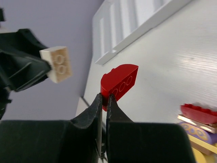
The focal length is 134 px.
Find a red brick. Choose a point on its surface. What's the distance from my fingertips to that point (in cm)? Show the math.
Where the fingertips would meet: pixel (106, 97), depth: about 14.9 cm
Red brick: pixel (119, 85), depth: about 14.7 cm
Ahead = object depth - fingertip depth = 14.7 - 14.9 = -0.2 cm
Right of the fingertips: about 1.4 cm
Down from the fingertips: about -1.3 cm
Distance = sqrt(ahead^2 + right^2 + down^2) = sqrt((-0.2)^2 + 1.4^2 + (-1.3)^2) = 1.9 cm
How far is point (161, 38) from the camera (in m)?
0.35
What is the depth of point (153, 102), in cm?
35.4
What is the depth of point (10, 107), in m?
0.67
